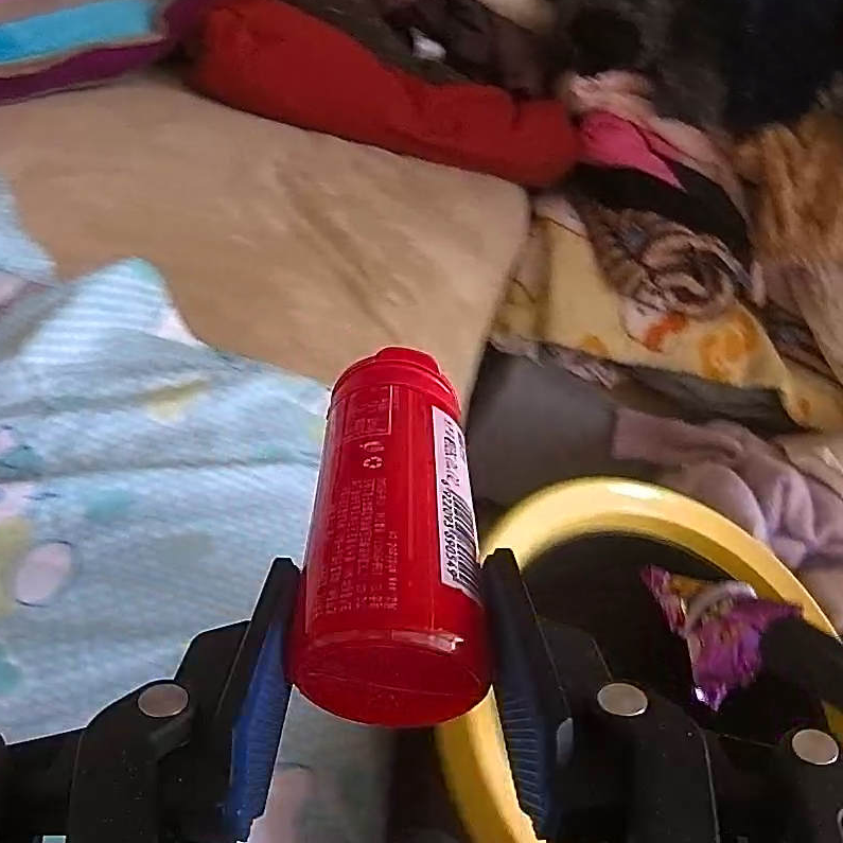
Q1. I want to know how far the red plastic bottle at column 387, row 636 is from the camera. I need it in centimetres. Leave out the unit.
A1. 9.6

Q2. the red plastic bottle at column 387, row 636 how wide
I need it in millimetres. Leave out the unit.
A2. 31

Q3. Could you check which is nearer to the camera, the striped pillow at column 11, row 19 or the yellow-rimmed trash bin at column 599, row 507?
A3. yellow-rimmed trash bin

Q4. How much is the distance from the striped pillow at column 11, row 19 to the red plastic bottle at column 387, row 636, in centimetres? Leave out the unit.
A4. 71.5

